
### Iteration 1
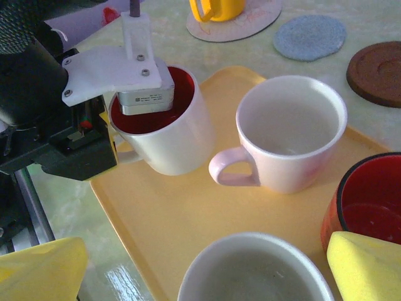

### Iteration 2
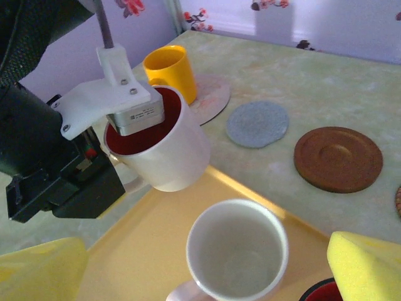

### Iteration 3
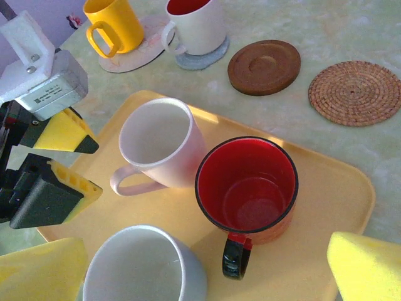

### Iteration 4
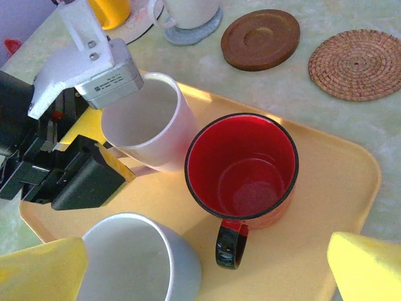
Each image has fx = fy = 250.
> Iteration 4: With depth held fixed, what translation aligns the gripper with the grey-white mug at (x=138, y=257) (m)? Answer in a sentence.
Translate 0.064 m left and 0.121 m down.
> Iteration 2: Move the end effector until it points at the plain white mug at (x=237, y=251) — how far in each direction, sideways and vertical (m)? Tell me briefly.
0.039 m right and 0.151 m down.
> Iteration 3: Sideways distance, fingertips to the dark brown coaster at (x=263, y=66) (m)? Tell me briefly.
0.094 m right.
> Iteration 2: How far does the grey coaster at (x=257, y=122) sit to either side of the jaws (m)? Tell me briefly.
Roughly 0.090 m right.
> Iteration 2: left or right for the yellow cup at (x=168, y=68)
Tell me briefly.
Left, I think.
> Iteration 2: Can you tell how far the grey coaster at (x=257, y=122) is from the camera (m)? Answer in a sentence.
I'd estimate 0.412 m.
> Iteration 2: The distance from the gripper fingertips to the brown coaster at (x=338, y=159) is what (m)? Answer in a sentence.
Distance is 0.304 m.
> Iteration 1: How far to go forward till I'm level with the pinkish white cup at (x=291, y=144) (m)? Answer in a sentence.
The pinkish white cup at (x=291, y=144) is 0.178 m ahead.
